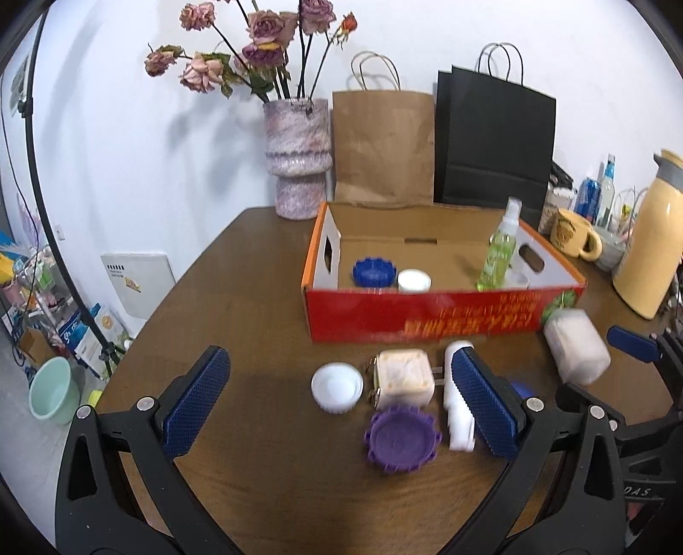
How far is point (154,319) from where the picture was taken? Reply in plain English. Looking through the camera, point (154,319) is about 272 mm away.
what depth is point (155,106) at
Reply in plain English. In this image, the depth of point (155,106) is roughly 466 mm.
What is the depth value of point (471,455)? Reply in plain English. The depth at point (471,455) is 145 mm.
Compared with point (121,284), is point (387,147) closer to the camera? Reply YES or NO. YES
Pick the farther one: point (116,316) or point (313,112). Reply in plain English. As for point (116,316) and point (313,112), the farther away is point (116,316).
